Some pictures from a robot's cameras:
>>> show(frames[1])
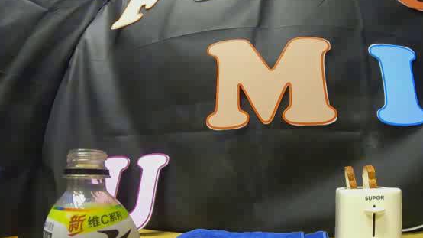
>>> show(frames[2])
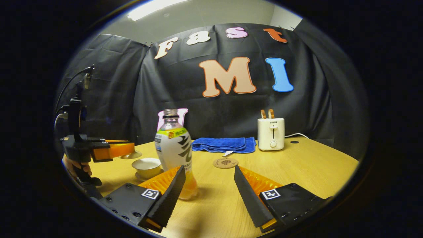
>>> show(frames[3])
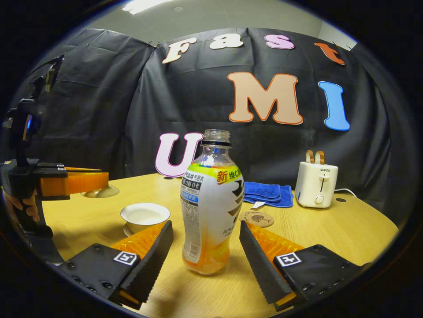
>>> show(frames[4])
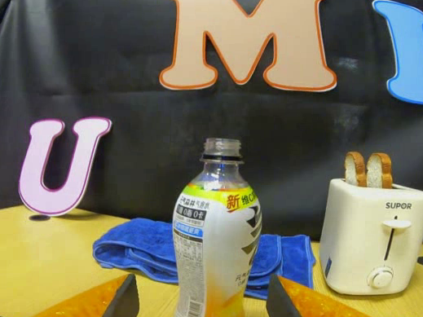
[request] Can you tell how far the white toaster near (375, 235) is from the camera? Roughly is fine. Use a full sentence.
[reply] By my estimate, the white toaster near (375, 235) is 25 centimetres from the camera.
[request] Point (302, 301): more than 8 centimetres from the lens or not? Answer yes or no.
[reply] Yes
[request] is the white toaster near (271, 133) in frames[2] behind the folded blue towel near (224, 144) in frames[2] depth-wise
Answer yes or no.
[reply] No
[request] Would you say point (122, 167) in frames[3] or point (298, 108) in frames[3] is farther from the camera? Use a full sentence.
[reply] Between point (122, 167) in frames[3] and point (298, 108) in frames[3], the greater distance from the camera belongs to point (122, 167) in frames[3].
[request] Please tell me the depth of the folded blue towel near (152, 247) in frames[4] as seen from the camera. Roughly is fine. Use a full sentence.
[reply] Relative to the camera, the folded blue towel near (152, 247) in frames[4] sits at a depth of 37 centimetres.
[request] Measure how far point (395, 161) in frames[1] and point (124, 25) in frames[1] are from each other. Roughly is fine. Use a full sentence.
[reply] The direct distance between point (395, 161) in frames[1] and point (124, 25) in frames[1] works out to 125 centimetres.
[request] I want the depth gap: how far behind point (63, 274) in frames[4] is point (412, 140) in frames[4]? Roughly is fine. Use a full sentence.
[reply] Point (412, 140) in frames[4] is farther from the camera than point (63, 274) in frames[4] by 15 centimetres.
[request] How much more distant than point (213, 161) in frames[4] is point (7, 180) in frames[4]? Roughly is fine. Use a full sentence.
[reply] Compared with point (213, 161) in frames[4], point (7, 180) in frames[4] is farther from the lens by 44 centimetres.
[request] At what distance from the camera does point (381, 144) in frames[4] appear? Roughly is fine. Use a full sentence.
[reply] The distance between the lens and point (381, 144) in frames[4] is 46 centimetres.
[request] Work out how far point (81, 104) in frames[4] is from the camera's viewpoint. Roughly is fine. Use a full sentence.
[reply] Point (81, 104) in frames[4] appears at a camera distance of 62 centimetres.
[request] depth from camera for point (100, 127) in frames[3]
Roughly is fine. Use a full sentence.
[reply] Along the camera's viewing axis, point (100, 127) in frames[3] is 72 centimetres out.
